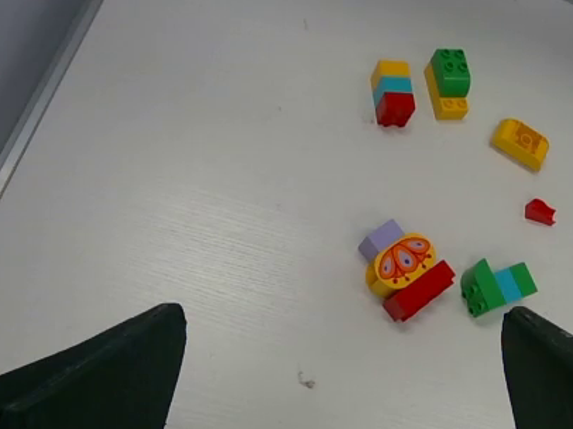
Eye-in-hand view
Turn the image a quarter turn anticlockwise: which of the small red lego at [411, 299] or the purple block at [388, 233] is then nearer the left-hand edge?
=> the purple block
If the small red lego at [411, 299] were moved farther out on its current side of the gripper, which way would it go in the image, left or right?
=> right
